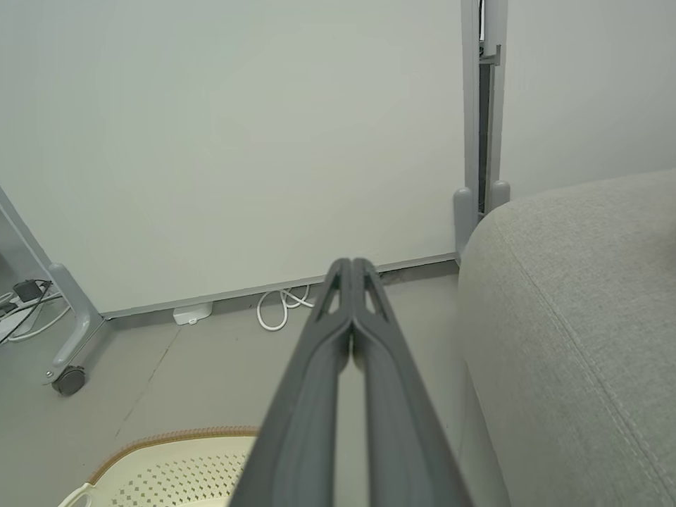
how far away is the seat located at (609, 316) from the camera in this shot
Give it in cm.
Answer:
24.3
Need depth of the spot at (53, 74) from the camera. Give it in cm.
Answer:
60.3
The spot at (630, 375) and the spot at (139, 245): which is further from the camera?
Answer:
spot at (139, 245)
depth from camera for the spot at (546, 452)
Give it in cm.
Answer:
24.7
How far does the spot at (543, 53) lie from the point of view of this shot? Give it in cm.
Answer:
57.6
